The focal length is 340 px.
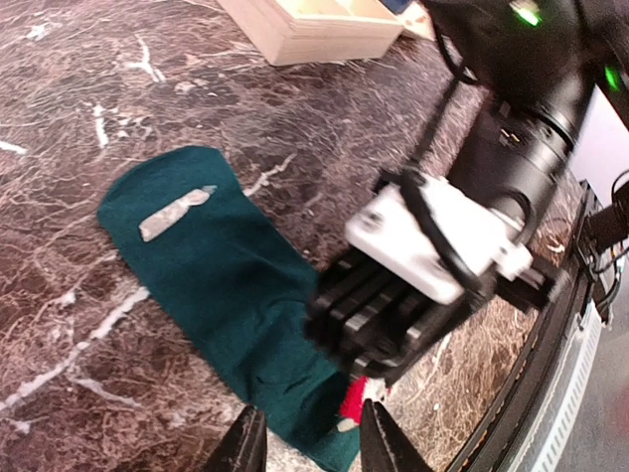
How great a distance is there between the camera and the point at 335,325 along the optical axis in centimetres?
8.5

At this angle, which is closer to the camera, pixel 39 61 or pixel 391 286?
pixel 391 286

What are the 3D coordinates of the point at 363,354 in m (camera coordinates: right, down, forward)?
(0.012, 0.029, 0.080)

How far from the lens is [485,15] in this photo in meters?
0.084

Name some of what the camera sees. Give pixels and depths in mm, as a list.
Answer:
- wooden tray (305, 28): 250 mm

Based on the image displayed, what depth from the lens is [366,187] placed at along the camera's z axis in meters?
0.256

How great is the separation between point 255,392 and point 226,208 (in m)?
0.103

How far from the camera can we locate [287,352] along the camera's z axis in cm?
17.1

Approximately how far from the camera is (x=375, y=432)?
71 millimetres

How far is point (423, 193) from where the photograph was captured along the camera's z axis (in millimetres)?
104

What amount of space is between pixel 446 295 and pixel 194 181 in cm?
15.7

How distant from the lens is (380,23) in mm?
297

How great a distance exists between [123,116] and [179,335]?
0.485 ft

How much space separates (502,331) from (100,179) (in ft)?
1.055

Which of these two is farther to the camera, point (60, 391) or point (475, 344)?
point (475, 344)

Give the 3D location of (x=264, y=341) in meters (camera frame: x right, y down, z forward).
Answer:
(-0.026, 0.055, 0.170)

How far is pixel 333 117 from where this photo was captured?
0.275 m

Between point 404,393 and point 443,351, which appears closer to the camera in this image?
point 404,393
